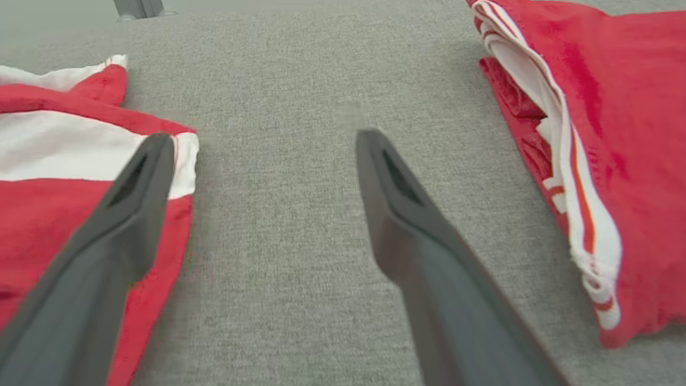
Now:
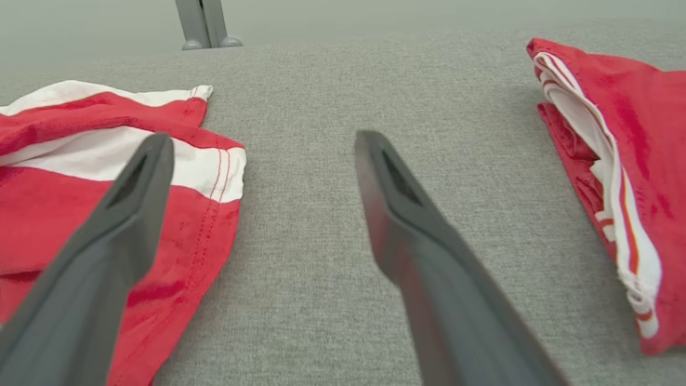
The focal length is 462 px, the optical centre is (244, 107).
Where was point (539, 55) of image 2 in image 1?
[478, 3]
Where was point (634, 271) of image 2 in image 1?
[589, 249]
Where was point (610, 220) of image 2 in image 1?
[560, 188]
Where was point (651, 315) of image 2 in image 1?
[611, 303]
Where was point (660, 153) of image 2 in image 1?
[612, 106]
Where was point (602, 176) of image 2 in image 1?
[550, 136]
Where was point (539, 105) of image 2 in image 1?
[481, 60]
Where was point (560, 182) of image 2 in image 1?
[505, 146]
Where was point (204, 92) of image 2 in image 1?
[114, 67]
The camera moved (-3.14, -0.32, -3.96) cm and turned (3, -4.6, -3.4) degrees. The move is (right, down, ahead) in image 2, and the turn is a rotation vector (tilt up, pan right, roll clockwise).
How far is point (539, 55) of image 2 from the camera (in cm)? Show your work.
Same point in image 1: (478, 3)
Lens distortion: small
Corrected for the turn = (478, 3) rotated by (-3, 4.6, 3.4) degrees = (529, 40)
Parallax in y = 40 - 55 = -15 px
Pixels from centre = 40 - 107 = -67 px
Depth = (focal length * move down - pixels from centre * move ahead) / parallax = (462 * (-0.32) - (-67) * (-3.96)) / (-15) = (-147.84 - 265.32) / (-15) = -413.16 / (-15) = 27.5 cm
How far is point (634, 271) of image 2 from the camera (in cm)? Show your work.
Same point in image 1: (589, 249)
Lens distortion: too large to triangulate
Estimated depth ≈ 17.3 cm
